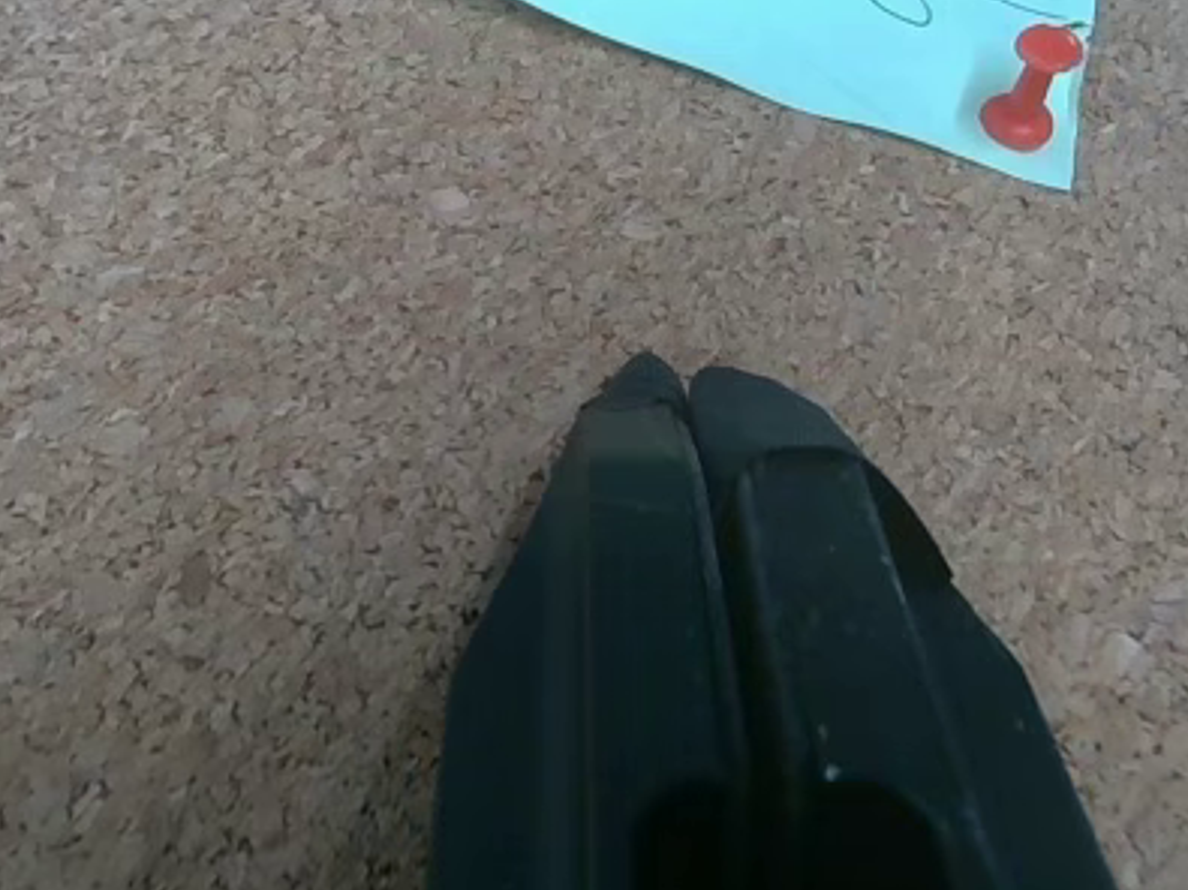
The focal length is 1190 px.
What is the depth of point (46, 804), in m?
0.084
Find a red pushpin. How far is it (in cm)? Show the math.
Location: (1015, 118)
Endpoints: (1005, 145), (1064, 27)
Apparent size = √((1064 - 1005)² + (145 - 27)²) = 132 px
True size ≈ 1.4 cm
Depth = focal length × true size / apparent size = 1190 × 1.4 / 132 = 12.6 cm
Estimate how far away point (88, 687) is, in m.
0.089
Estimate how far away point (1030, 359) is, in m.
0.115
